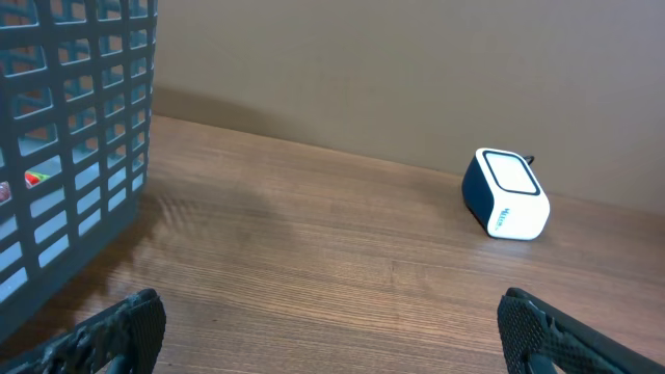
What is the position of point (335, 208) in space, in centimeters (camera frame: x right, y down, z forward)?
(0.2, 2.7, 45.9)

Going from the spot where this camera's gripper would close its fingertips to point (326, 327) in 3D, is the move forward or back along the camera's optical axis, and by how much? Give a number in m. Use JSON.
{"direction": "forward", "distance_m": 0.196}

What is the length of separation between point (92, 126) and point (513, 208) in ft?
1.550

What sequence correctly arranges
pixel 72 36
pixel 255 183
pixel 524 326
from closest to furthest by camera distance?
pixel 524 326, pixel 72 36, pixel 255 183

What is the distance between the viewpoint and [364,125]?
606 mm

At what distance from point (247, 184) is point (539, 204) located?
15.88 inches

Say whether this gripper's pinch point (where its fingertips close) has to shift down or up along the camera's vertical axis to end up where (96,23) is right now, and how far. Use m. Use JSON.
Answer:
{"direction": "up", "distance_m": 0.138}

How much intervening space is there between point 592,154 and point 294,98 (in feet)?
1.802

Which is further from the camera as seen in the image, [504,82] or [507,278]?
[504,82]

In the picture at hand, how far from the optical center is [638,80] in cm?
53.8

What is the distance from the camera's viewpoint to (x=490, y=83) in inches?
21.86

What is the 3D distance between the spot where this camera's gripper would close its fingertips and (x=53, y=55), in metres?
0.209

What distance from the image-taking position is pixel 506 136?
0.602m

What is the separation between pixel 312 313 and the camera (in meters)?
0.301

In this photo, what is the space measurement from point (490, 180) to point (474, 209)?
0.182ft

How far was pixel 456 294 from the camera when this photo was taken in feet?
1.180

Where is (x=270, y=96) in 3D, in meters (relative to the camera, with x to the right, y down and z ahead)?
(-0.110, -0.161, 0.590)

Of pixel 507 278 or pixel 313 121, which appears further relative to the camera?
pixel 313 121

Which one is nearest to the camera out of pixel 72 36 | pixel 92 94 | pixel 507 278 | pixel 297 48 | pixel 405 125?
pixel 72 36

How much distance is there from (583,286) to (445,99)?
0.338 m

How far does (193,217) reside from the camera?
1.257ft

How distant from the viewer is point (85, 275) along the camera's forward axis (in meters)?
0.287

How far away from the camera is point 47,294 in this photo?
254mm

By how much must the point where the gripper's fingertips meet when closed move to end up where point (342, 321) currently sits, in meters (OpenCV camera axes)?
(0.009, 0.085, 0.205)

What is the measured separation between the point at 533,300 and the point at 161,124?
2.041 ft

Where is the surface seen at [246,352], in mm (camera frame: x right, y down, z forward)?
(-67, 127, 258)

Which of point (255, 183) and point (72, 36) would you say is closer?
point (72, 36)
